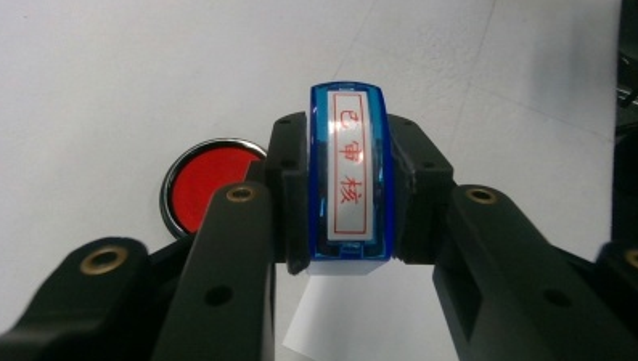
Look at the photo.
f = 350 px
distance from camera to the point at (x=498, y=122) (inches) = 9.6
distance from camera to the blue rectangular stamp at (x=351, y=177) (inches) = 3.8
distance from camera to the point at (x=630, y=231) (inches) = 9.8
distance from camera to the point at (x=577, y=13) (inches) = 11.8
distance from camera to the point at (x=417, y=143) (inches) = 3.8
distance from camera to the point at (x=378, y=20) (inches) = 10.8
